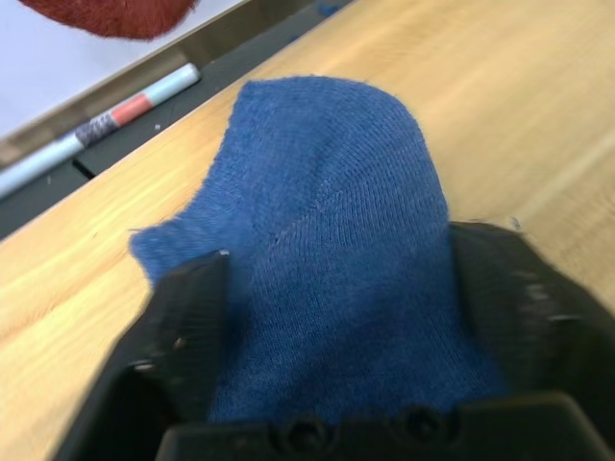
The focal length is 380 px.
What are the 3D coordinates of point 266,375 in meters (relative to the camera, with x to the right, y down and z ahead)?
(-0.010, 0.035, 0.090)

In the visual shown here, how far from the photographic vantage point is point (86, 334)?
114 millimetres

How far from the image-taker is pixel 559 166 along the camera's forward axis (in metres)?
0.13

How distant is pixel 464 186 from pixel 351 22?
0.10 m

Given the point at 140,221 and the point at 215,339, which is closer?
the point at 215,339

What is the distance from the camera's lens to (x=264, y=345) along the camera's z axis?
94 mm

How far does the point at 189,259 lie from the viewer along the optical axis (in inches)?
4.09

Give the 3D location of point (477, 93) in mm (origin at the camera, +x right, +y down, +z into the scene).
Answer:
(65, -52, 143)

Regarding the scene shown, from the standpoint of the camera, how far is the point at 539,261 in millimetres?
74

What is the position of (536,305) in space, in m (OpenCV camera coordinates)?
(0.041, 0.014, 0.068)

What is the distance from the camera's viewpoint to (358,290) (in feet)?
0.31

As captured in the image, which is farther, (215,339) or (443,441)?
(215,339)

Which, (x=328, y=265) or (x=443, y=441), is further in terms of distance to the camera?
(x=328, y=265)

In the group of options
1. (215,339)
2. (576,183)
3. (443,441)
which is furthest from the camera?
(576,183)

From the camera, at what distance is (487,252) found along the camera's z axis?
8.0 centimetres

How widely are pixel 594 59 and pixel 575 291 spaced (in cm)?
12.4

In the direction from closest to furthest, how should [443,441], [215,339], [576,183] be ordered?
1. [443,441]
2. [215,339]
3. [576,183]

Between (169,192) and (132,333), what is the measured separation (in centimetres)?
7.4

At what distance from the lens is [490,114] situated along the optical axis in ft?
0.45

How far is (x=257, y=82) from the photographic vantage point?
12.2 centimetres

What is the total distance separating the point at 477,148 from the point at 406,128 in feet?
0.12

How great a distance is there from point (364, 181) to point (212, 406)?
0.07 meters
